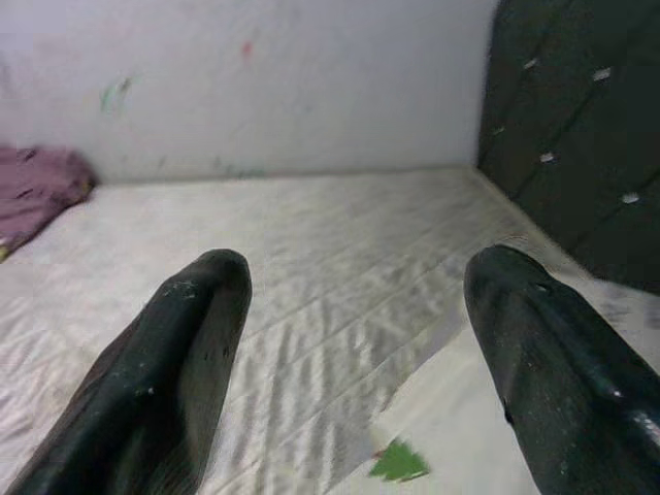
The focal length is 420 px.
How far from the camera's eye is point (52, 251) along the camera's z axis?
0.997m

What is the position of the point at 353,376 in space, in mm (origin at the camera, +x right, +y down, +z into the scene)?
(30, 190, 615)

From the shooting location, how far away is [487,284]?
9.2cm

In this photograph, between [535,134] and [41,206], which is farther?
[41,206]

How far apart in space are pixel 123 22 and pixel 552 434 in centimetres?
143.1

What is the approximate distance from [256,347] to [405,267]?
1.137ft

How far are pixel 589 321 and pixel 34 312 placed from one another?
944 mm

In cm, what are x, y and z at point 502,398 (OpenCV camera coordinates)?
(3.6, 3.2, 8.8)

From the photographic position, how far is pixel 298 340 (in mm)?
685

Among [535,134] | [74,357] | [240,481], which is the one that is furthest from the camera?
[535,134]

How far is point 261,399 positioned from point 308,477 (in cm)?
13.5

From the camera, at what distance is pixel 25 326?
0.755 m

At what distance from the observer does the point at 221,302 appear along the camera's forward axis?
80 mm

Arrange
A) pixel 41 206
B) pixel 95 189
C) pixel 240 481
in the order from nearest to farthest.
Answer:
pixel 240 481 → pixel 41 206 → pixel 95 189

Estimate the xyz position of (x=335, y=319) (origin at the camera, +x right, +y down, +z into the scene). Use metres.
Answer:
(0.005, 0.125, 0.728)

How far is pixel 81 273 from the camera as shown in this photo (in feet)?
2.954

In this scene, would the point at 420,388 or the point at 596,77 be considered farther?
the point at 596,77

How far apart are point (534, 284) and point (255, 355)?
62.6 centimetres

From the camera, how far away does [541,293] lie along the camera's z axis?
2.95 inches

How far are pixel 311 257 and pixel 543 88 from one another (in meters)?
0.619

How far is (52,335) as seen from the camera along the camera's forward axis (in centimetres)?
72.7

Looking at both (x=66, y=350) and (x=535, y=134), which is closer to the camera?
(x=66, y=350)

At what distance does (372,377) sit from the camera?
0.612 metres
